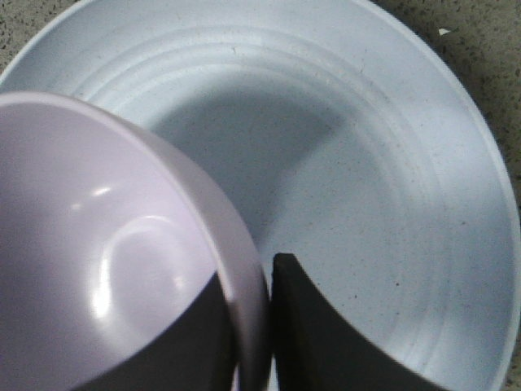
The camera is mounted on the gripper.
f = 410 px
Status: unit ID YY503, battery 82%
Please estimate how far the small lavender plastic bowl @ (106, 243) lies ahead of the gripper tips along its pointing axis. 0.045 m
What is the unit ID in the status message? YY503
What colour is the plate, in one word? Blue
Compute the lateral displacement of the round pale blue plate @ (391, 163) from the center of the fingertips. 0.053 m right
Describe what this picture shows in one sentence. A shiny pale lavender bowl is close to the camera above a round pale blue plate on a speckled grey-brown surface, with blurry dark shapes at the bottom edge.
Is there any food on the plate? No, none is visible.
